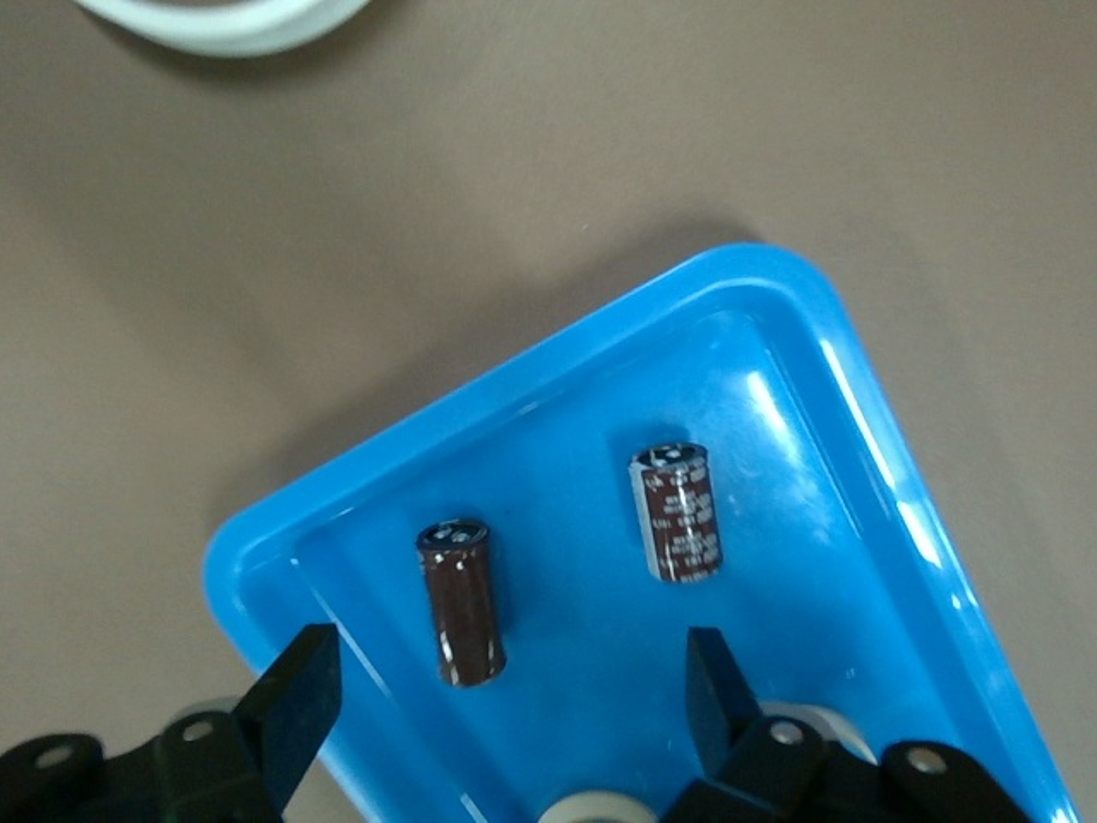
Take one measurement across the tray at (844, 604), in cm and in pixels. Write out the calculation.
Real size: about 25.9 cm
Opposite edges: (344, 788), (935, 514)
Size in the image = sqrt((935 - 344)^2 + (788 - 514)^2) = 651 px
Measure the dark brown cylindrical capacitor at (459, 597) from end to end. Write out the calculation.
Real size: about 6.6 cm
Opposite edges: (450, 520), (471, 685)
Size in the image = sqrt((471 - 450)^2 + (685 - 520)^2) = 166 px
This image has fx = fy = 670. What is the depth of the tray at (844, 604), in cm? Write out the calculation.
Depth = focal length * real size / size in the image = 670 * 25.9 / 651 = 26.7 cm
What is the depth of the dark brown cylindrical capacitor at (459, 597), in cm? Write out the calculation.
Depth = focal length * real size / size in the image = 670 * 6.6 / 166 = 26.6 cm
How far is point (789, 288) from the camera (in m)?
0.215
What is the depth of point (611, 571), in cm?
28.1
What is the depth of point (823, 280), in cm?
21.4
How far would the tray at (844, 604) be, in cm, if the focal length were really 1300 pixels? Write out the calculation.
Depth = focal length * real size / size in the image = 1300 * 25.9 / 651 = 51.7 cm
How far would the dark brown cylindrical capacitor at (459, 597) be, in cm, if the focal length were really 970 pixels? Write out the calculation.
Depth = focal length * real size / size in the image = 970 * 6.6 / 166 = 38.6 cm
